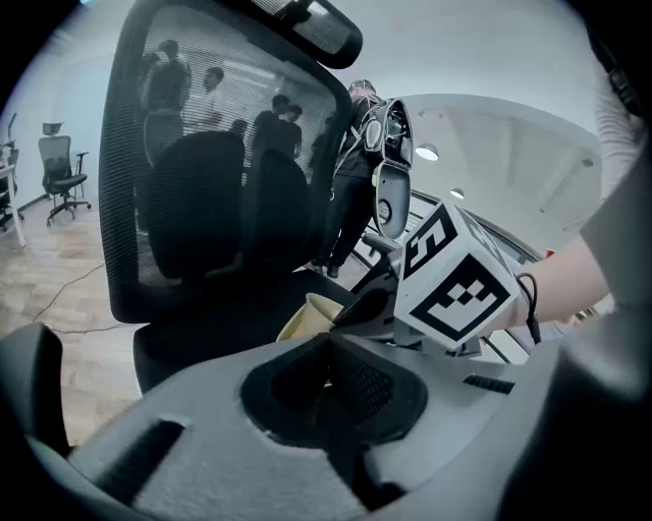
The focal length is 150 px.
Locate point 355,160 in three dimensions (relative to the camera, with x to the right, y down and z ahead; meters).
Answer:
(0.148, -0.565, 0.775)

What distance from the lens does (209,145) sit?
168mm

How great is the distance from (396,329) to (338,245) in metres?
1.06

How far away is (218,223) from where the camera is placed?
0.752ft

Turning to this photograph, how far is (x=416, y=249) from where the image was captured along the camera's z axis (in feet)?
0.36

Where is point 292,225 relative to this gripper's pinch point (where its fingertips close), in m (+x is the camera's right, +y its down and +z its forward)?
(-0.095, -0.139, 0.256)

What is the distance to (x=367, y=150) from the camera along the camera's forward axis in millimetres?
715

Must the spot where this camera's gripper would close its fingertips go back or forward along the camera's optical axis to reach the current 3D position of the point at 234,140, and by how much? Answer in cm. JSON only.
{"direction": "forward", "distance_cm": 8.6}

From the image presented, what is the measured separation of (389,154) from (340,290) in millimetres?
823

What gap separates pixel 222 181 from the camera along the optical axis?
0.684 ft

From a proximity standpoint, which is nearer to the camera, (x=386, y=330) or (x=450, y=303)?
(x=450, y=303)

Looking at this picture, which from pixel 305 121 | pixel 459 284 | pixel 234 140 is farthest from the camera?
pixel 305 121

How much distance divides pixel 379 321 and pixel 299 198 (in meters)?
0.32

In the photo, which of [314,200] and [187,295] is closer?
[187,295]

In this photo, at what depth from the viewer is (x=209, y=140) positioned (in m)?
0.17

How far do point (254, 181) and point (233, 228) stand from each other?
96 millimetres

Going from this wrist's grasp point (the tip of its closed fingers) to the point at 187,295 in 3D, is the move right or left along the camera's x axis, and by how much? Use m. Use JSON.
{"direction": "left", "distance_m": 0.275}

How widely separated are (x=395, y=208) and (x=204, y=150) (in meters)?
0.93

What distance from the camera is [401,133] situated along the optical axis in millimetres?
692

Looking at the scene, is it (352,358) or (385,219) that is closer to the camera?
(352,358)

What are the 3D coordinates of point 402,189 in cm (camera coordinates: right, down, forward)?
(44.7, -42.6, 83.2)

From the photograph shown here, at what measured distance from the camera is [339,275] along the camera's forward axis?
157.4cm

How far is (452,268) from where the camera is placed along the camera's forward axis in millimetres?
70

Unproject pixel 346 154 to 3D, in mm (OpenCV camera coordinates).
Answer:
(104, -606, 775)

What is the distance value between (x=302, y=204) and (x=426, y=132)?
5963 mm

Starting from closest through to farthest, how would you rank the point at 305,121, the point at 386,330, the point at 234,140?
1. the point at 386,330
2. the point at 234,140
3. the point at 305,121

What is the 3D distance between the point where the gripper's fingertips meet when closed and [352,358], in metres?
0.03
